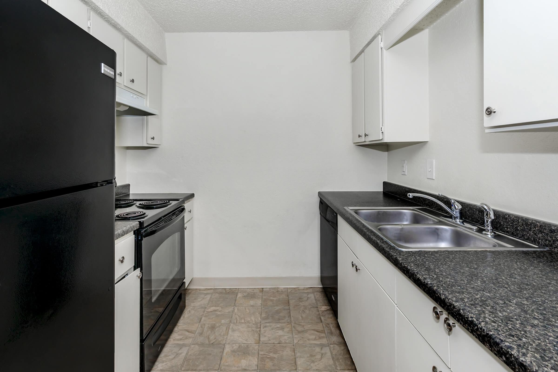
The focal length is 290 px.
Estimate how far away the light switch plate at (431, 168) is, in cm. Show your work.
Edges: (430, 159), (430, 179)
True size ≈ 13.1 cm
Size in the image = 179 - 159 = 20 px
Depth = focal length · true size / size in the image = 290 · 13.1 / 20 = 189.9 cm
